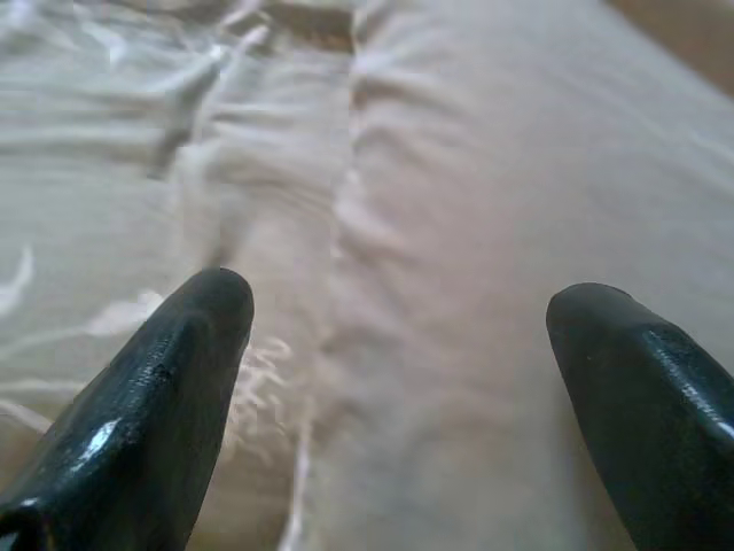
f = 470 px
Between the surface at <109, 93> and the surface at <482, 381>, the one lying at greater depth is the surface at <109, 93>.
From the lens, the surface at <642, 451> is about 0.069 m away.
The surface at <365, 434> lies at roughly 0.137 m from the camera.
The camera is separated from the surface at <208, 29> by 0.281 m.
